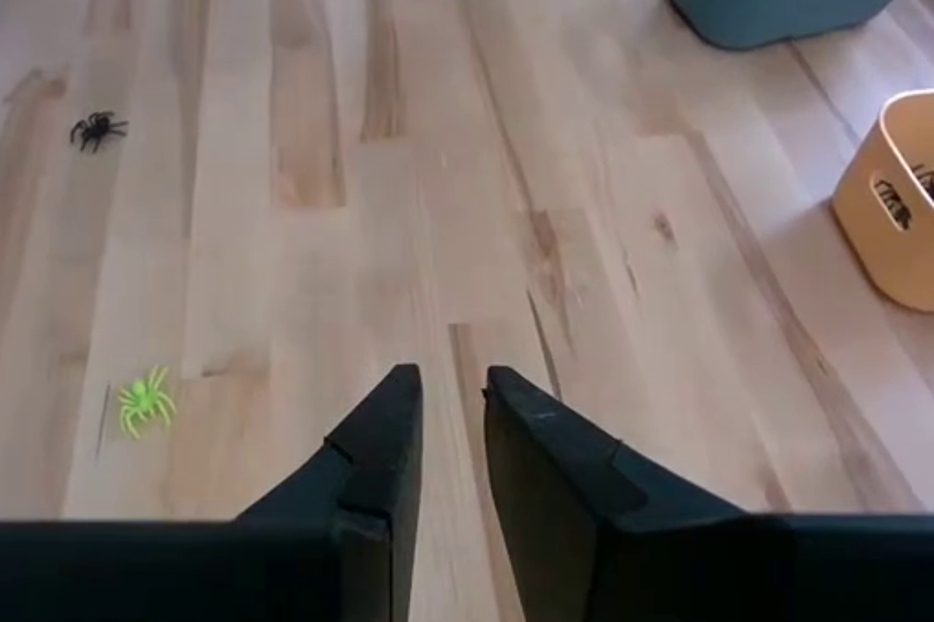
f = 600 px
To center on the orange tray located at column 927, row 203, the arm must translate right.
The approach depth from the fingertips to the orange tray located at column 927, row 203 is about 6 in.
